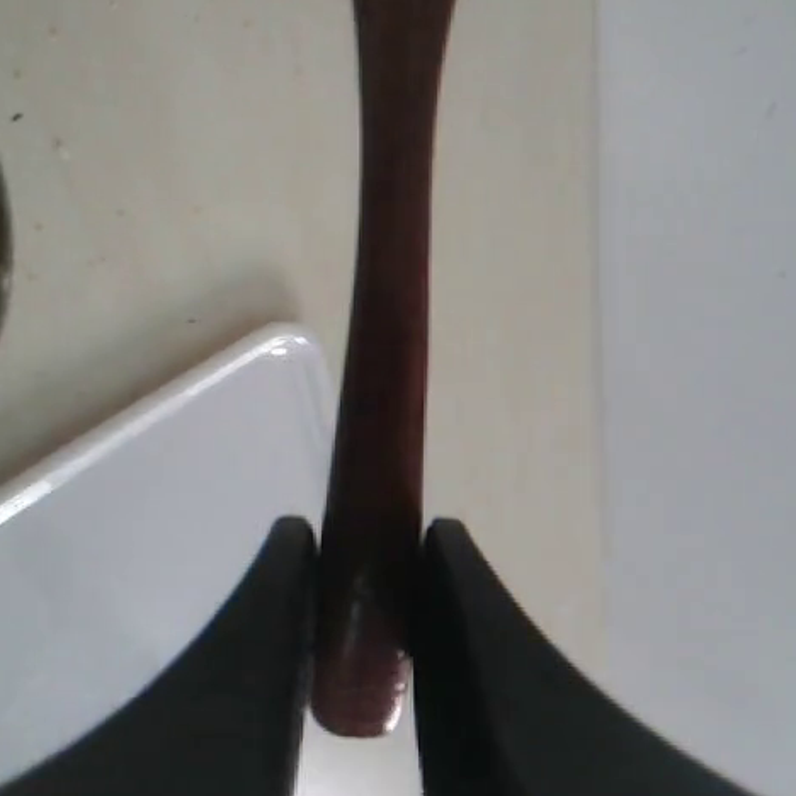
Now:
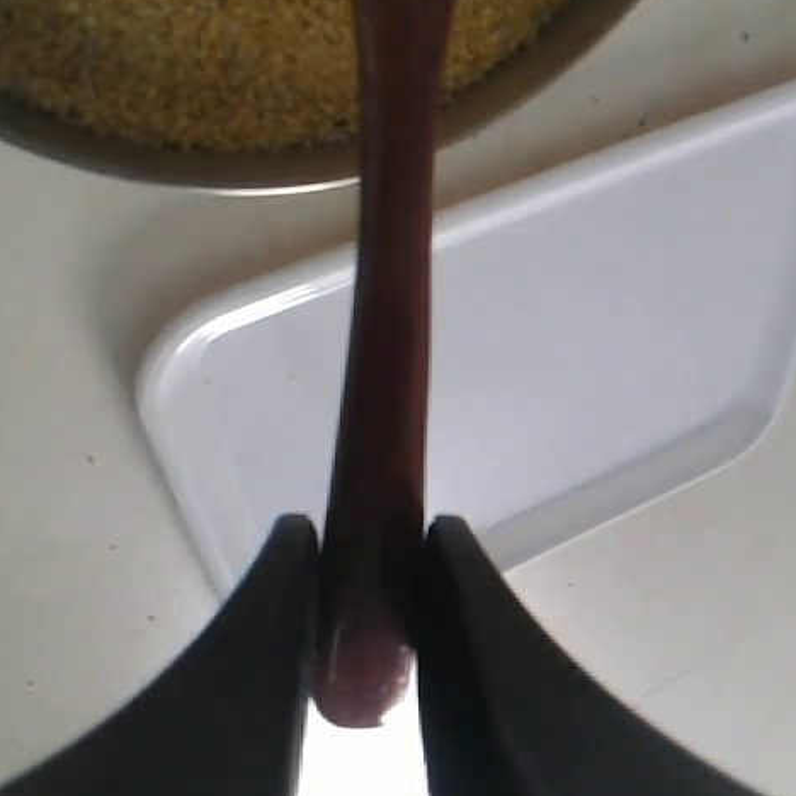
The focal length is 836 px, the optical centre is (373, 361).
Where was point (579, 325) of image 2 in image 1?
[144, 547]
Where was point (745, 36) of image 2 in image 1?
[193, 321]
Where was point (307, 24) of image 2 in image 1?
out of view
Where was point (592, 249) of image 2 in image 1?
[130, 489]
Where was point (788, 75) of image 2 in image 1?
[241, 335]
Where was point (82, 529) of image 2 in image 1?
out of view
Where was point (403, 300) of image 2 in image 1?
moved
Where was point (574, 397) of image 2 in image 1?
[166, 602]
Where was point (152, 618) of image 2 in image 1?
out of view
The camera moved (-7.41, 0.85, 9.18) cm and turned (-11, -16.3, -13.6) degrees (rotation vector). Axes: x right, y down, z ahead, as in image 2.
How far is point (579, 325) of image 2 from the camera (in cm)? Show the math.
Match in image 1: (144, 547)
Lens distortion: small
Corrected for the turn = (144, 547) rotated by (11, 16.3, 13.6) degrees = (371, 352)
Shift in x = 371 - 579 = -208 px
Pixels from centre = 371 - 373 = -2 px
Depth = (focal length × move right - pixels from centre × move ahead) / shift = (836 × (-7.41) - (-2) × 9.18) / (-208) = (-6194.76 - (-18.36)) / (-208) = -6176.4 / (-208) = 29.7 cm
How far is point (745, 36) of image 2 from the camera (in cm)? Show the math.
Match in image 1: (193, 321)
Lens distortion: small
Corrected for the turn = (193, 321) rotated by (11, 16.3, 13.6) degrees = (464, 145)
Shift in x = 464 - 745 = -281 px
Pixels from centre = 464 - 373 = 91 px
Depth = (focal length × move right - pixels from centre × move ahead) / shift = (836 × (-7.41) - 91 × 9.18) / (-281) = (-6194.76 - 835.38) / (-281) = -7030.14 / (-281) = 25.0 cm
